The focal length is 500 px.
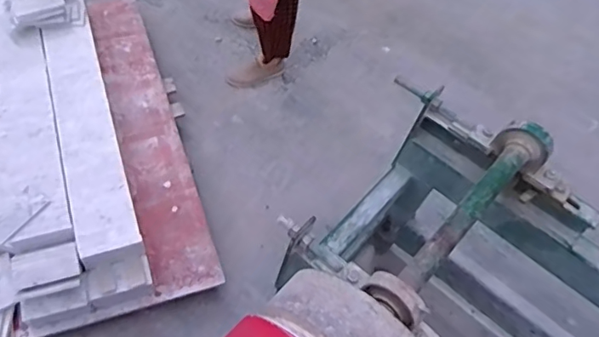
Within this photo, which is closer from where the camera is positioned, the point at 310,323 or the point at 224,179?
the point at 310,323

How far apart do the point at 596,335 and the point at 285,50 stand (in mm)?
1232

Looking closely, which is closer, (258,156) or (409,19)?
(258,156)

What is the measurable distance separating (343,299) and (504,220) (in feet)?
2.030

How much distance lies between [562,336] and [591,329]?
30.2 cm

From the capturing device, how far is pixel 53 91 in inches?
54.15

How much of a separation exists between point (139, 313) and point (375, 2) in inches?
61.28

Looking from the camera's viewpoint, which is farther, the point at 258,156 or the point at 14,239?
the point at 258,156

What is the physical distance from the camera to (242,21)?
1952 mm

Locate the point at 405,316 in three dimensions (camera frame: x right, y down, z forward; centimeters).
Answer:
(15.3, 21.8, 78.5)

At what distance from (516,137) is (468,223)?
215 mm

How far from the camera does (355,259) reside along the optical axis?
54.61 inches

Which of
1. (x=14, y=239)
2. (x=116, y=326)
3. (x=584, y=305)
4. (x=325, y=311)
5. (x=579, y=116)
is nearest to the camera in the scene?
(x=325, y=311)

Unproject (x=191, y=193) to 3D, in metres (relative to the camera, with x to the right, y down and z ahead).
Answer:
(-0.321, 0.074, 1.455)

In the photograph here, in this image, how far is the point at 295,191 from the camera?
1.609 metres

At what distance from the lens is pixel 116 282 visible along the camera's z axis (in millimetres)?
1190

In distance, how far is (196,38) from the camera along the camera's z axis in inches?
74.80

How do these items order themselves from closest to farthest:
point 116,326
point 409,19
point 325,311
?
point 325,311, point 116,326, point 409,19

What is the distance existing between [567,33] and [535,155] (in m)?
1.483

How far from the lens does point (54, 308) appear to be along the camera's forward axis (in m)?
1.131

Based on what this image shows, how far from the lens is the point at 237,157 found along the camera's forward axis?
1663 millimetres

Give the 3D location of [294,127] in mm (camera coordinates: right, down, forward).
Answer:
(-22, -145, 1774)

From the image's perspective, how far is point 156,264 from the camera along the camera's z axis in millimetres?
1335
